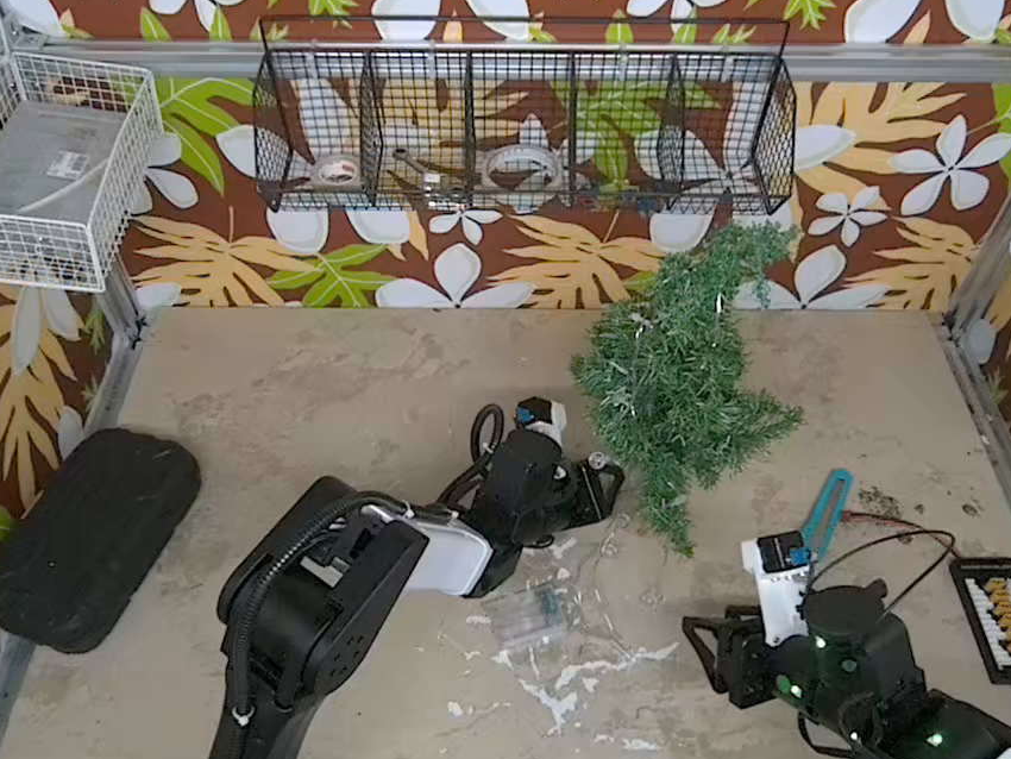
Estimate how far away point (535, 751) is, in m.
0.862
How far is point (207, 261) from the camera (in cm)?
120.5
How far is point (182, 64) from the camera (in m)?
0.925
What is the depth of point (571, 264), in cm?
120.4
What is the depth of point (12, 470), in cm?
99.0
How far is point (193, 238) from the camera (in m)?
1.170
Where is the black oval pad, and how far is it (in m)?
(73, 560), 0.918 m
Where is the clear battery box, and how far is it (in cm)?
(544, 615), 94.3 cm
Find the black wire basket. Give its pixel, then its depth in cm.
(371, 110), 98.1 cm
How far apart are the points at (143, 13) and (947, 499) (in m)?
1.071
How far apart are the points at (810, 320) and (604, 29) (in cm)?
52.4
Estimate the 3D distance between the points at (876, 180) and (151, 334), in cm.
98.5
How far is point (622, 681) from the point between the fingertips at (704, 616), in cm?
12.5
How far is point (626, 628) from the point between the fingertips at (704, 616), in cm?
12.6
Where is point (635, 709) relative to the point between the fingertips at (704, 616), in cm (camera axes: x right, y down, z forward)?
-5.9, 10.6, 4.7
